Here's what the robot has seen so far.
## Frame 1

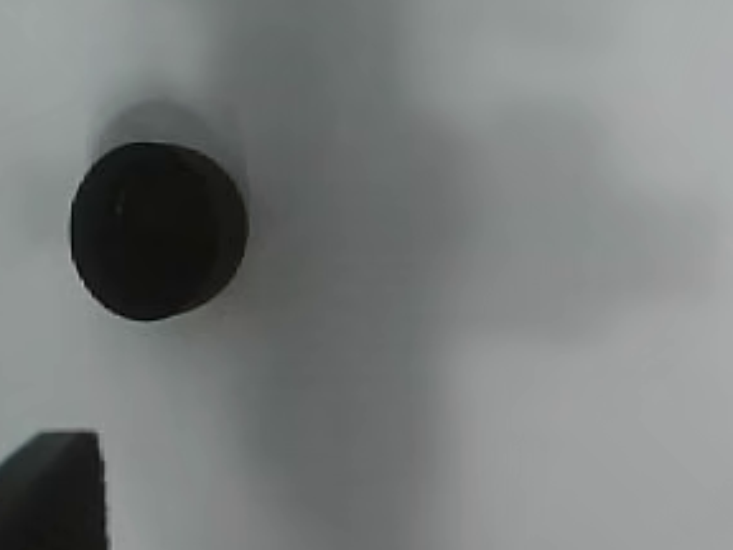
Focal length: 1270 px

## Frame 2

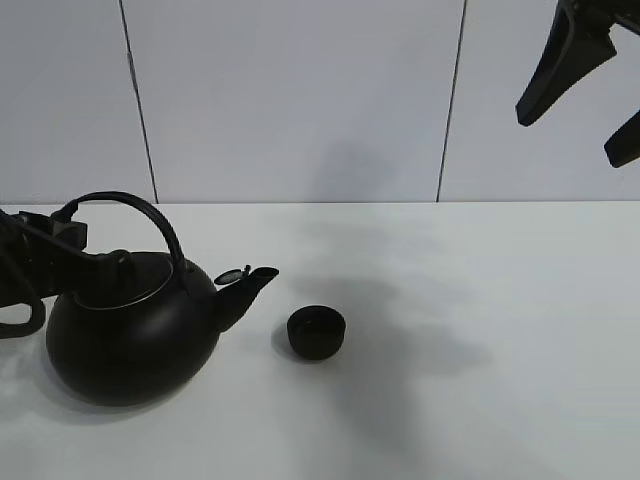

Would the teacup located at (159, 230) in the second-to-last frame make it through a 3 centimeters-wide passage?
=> nope
